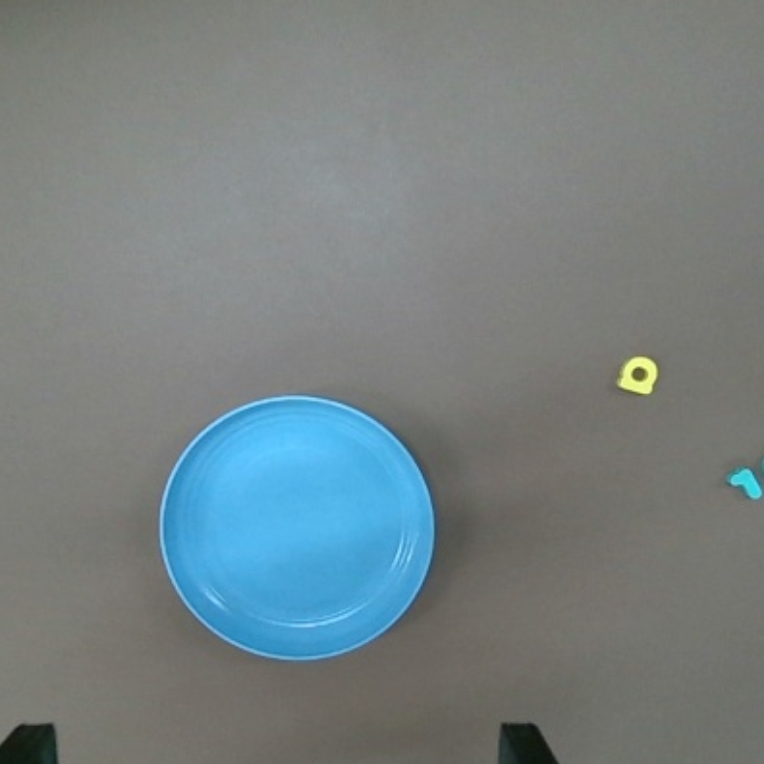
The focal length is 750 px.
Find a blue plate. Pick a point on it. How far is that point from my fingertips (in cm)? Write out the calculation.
Where the fingertips would meet: pixel (281, 738), depth ≈ 16.4 cm
Blue plate: pixel (298, 510), depth ≈ 55.7 cm
Forward = object depth - fingertip depth = 55.7 - 16.4 = 39.3 cm
Right of the fingertips ≈ -1.2 cm
Down from the fingertips ≈ -2.2 cm
Total distance = √(forward² + right² + down²) = √(39.3² + (-1.2)² + (-2.2)²) = 39.4 cm
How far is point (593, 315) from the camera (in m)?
0.531
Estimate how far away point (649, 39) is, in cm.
49.6
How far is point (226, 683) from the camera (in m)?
0.589
